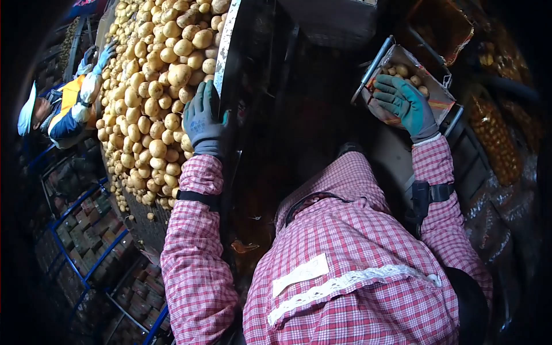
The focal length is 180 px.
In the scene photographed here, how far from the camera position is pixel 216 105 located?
13.76 inches

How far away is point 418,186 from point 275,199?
90.7 cm

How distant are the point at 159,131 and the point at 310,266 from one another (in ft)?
1.636

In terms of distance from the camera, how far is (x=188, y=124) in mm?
345

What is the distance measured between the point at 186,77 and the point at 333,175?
564mm

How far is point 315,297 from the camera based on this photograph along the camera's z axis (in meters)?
0.121

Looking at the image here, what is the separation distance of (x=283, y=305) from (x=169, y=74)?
482mm

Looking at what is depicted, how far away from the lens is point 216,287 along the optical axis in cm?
20.2

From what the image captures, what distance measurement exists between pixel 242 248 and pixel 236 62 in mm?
986

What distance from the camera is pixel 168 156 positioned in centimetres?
44.7

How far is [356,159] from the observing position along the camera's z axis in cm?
61.9

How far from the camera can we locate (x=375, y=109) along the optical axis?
1.755ft

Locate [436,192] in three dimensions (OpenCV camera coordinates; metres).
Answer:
(0.303, 0.026, 0.250)

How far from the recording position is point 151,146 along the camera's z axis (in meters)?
0.396

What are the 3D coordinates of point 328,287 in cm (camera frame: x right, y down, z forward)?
(3.8, 8.8, 12.2)

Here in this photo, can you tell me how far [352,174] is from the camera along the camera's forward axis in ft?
1.897

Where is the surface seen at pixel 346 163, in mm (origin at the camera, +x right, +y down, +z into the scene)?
(241, -60, 633)
